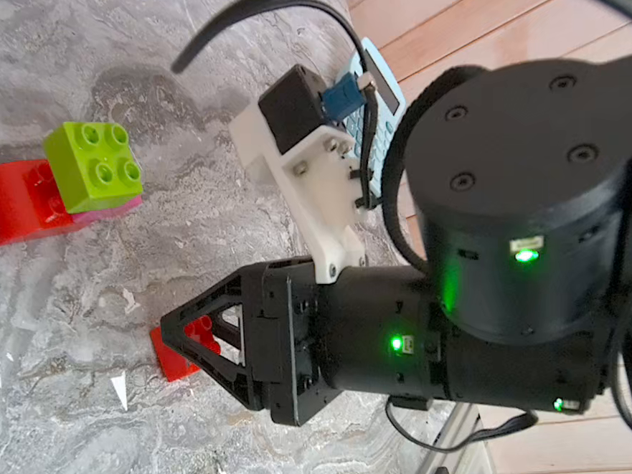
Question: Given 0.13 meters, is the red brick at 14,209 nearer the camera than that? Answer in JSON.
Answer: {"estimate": false}

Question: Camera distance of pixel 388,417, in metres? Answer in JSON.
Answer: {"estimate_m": 0.501}

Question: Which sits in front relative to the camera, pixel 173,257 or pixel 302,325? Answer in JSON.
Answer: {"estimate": "pixel 302,325"}

